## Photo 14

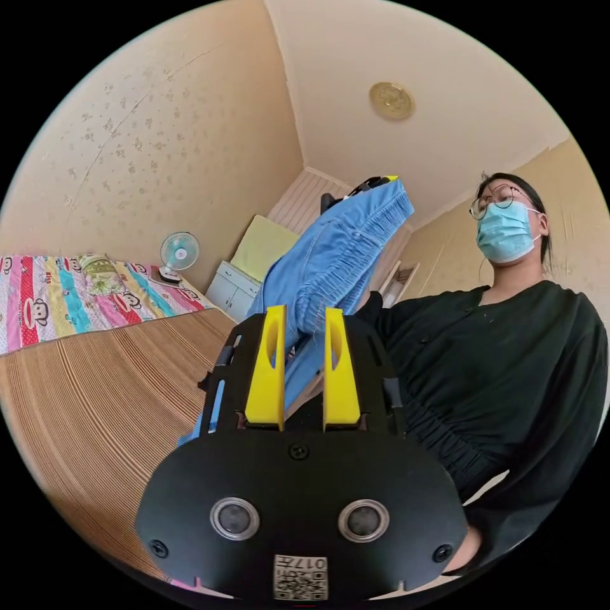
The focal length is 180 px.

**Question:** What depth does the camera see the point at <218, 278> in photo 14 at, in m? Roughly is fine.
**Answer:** 2.5

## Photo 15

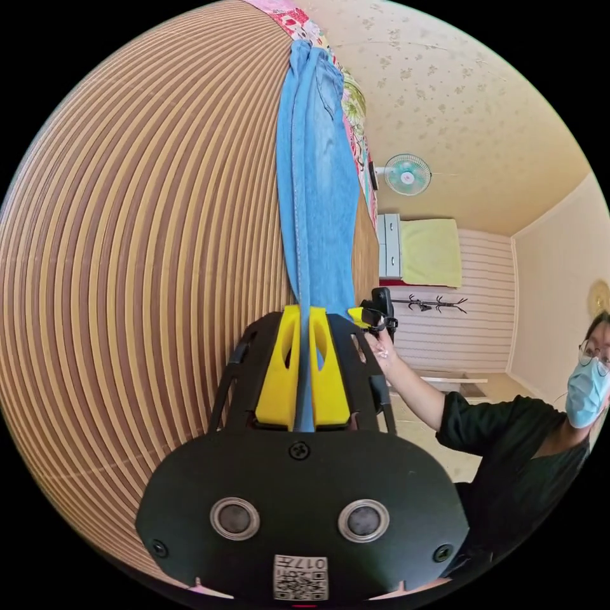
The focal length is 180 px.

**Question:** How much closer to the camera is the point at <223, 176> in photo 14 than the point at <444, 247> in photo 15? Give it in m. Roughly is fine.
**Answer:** 0.3

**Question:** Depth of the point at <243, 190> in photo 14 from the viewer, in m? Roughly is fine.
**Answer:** 2.0

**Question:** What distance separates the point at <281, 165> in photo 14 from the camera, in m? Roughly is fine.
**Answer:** 2.2

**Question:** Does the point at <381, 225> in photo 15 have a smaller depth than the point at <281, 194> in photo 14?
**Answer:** yes

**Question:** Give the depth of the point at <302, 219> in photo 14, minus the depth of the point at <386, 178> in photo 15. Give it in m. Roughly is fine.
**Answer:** 1.9

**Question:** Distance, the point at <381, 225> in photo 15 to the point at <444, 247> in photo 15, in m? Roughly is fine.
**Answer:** 0.9

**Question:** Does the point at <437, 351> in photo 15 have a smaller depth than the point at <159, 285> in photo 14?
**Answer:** no

